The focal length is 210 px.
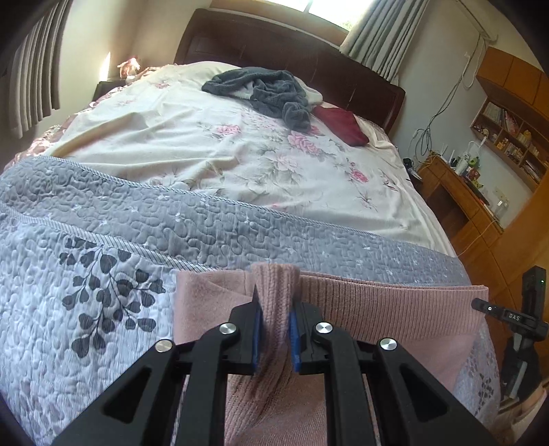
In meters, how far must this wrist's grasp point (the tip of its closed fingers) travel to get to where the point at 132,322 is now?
0.205

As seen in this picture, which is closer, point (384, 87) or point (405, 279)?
point (405, 279)

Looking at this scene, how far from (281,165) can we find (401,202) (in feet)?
1.712

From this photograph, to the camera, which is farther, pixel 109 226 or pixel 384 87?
pixel 384 87

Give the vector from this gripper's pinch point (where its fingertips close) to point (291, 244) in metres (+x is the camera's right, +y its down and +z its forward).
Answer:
(0.036, -0.013, 0.292)

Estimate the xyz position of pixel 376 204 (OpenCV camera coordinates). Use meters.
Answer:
(0.352, -0.099, 0.663)

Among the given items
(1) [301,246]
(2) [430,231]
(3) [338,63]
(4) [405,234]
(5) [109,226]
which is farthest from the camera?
(3) [338,63]

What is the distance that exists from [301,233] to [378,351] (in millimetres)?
394

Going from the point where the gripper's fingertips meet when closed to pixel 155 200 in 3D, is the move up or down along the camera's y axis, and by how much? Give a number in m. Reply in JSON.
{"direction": "up", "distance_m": 0.092}

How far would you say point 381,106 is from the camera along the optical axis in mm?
1317

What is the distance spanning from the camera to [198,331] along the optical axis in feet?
0.704

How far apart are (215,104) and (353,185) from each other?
0.622 metres

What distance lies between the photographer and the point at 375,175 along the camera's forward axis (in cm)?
83.2

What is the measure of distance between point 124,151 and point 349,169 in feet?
2.442

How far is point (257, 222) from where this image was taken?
40.2cm

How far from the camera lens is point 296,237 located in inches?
17.37

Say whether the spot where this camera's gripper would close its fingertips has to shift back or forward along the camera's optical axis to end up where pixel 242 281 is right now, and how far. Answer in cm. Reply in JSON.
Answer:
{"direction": "forward", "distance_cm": 17.5}

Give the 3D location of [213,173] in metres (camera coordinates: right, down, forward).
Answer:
(-0.134, -0.132, 0.442)

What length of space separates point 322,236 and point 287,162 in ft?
0.920

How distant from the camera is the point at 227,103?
29.70 inches

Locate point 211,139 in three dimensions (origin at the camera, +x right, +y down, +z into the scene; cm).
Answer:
(-17.6, -26.4, 53.2)

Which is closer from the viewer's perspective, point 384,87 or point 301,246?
point 301,246

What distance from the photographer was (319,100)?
110.3cm

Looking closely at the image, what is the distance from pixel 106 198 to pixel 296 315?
15.14 inches

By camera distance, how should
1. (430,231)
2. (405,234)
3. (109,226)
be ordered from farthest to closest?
(430,231) → (405,234) → (109,226)

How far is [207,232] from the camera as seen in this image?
33.6 cm

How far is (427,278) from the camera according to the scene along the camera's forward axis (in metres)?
0.473
